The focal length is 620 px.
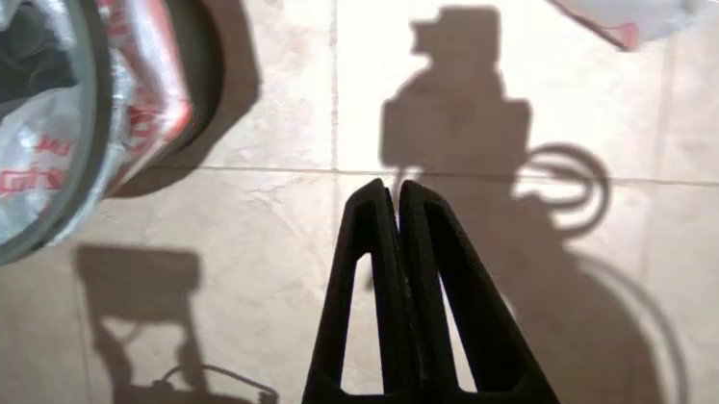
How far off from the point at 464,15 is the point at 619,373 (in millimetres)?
386

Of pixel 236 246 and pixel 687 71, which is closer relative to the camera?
pixel 687 71

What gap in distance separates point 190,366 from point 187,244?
0.485 ft

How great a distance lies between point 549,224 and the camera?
23.75 inches

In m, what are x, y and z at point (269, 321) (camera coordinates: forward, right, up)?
(0.676, -0.099, -0.132)

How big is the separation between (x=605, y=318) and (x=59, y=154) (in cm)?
51.0

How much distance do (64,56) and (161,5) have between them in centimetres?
10.5

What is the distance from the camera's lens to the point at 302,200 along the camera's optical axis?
0.638 m

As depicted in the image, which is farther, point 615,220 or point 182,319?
point 182,319

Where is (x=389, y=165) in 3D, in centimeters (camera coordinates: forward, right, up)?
(61.7, 2.8, 3.5)

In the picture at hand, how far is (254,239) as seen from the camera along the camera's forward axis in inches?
25.85

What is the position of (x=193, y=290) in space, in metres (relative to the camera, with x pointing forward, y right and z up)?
(0.682, -0.184, -0.098)

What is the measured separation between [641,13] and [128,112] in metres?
0.374

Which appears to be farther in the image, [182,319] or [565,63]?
[182,319]

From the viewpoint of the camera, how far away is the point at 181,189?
2.155 feet

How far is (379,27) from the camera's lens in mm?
585

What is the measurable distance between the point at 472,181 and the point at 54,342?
0.521 metres

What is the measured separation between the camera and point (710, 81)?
553 millimetres

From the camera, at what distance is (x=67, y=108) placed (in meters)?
0.421

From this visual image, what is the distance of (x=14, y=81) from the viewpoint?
1.482ft

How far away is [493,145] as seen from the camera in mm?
595
